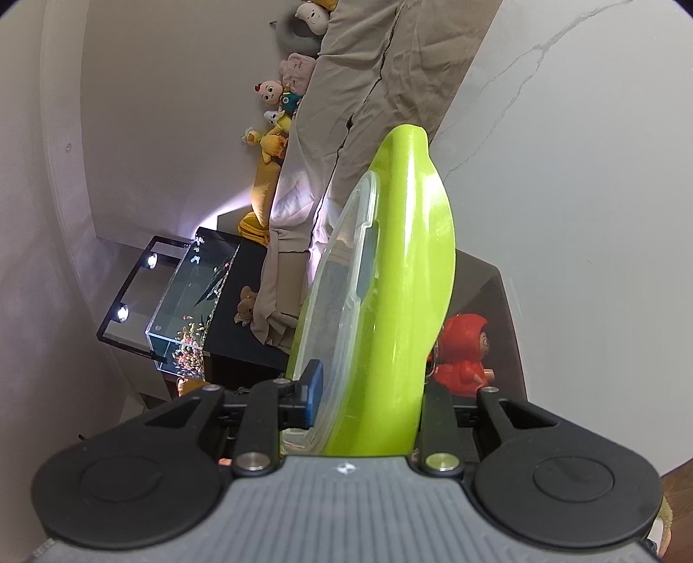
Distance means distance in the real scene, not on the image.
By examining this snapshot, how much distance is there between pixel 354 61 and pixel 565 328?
56.92 inches

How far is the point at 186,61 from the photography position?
1.30m

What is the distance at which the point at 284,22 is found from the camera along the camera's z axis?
1.16 m

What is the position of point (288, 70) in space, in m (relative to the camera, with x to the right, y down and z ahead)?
(-0.290, -1.126, 1.339)

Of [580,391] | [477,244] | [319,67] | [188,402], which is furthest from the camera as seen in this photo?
[319,67]

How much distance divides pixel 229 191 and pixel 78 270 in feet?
5.00

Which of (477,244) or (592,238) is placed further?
(477,244)

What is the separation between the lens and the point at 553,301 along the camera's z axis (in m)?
0.21

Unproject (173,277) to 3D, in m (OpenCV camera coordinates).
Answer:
(-1.123, -0.097, 1.901)

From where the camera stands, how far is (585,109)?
184mm

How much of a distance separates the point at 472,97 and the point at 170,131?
1.89m

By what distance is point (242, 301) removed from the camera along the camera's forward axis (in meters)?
1.70

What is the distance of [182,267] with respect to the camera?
1989 millimetres

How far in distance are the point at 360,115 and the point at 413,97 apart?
417 mm

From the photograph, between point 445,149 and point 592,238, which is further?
point 445,149

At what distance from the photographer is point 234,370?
65.14 inches

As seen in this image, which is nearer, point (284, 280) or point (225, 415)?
point (225, 415)

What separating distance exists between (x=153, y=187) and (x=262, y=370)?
1.47 meters

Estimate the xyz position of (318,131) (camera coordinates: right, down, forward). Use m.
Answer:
(-0.132, -0.796, 1.449)

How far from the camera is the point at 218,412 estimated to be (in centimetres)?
8.1

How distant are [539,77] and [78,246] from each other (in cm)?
288.3

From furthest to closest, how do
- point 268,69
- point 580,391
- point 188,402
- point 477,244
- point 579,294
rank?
point 268,69, point 477,244, point 579,294, point 580,391, point 188,402

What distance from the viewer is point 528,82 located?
0.870ft
